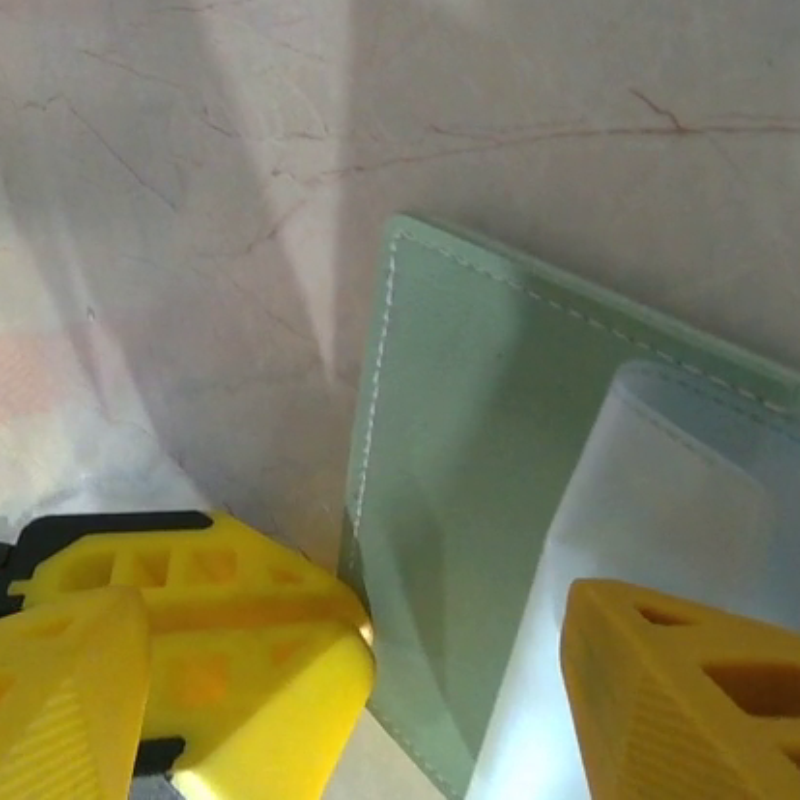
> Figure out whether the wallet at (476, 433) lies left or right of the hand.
Relative to my fingers, the wallet at (476, 433) is on my right.
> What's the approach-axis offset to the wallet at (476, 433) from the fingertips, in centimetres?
The gripper's remaining advance to be level with the wallet at (476, 433) is 3.4 centimetres.
